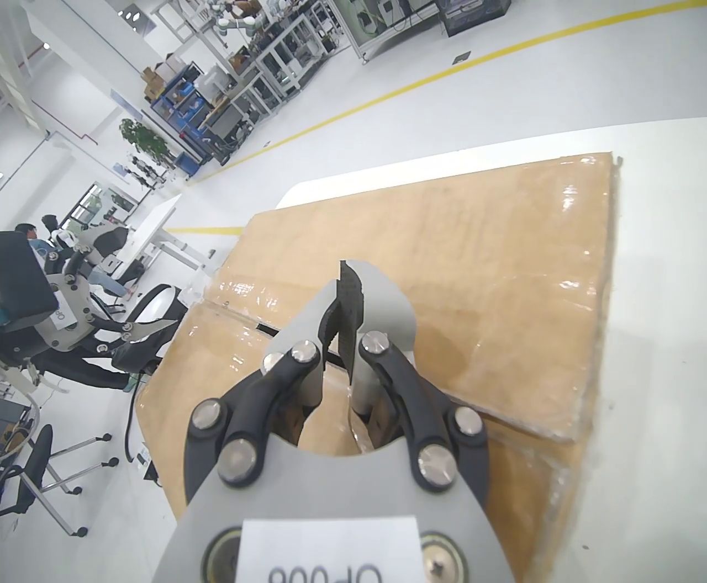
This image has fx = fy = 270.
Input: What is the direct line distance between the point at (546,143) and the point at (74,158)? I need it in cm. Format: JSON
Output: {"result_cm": 808}
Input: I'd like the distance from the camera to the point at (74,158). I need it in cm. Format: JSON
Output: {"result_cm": 517}
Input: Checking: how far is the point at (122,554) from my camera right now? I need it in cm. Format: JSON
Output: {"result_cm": 118}
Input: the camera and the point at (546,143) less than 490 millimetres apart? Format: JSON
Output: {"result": true}
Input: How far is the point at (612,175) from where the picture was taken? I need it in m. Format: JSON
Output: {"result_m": 0.10}
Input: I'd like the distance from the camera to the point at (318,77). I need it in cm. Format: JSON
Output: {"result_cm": 403}
